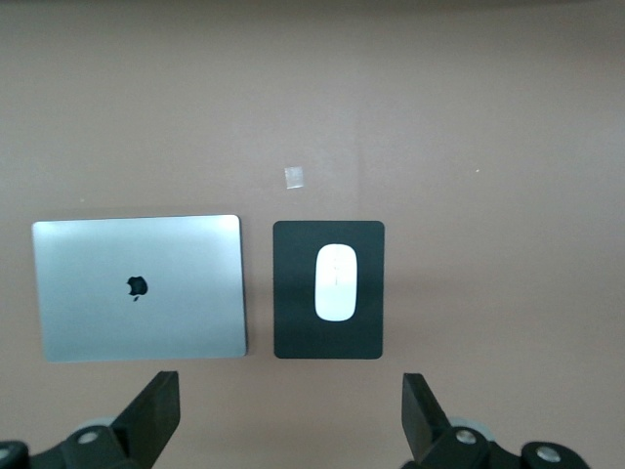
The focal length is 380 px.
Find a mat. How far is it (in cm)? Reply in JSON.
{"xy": [294, 337], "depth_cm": 56.9}
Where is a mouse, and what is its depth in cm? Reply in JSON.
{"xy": [334, 281], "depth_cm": 56.1}
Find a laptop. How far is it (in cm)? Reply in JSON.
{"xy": [138, 287], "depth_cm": 55.7}
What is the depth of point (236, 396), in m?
0.578
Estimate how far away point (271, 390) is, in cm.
57.7
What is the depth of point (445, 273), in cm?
55.9
